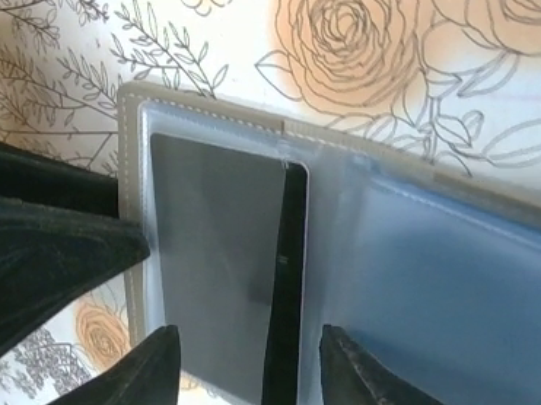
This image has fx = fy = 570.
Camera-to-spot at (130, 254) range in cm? 18 centimetres
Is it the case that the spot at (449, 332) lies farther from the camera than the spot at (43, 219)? no
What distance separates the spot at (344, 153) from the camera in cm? 15 centimetres
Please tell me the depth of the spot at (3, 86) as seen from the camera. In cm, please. 22 centimetres
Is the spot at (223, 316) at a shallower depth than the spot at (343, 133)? no
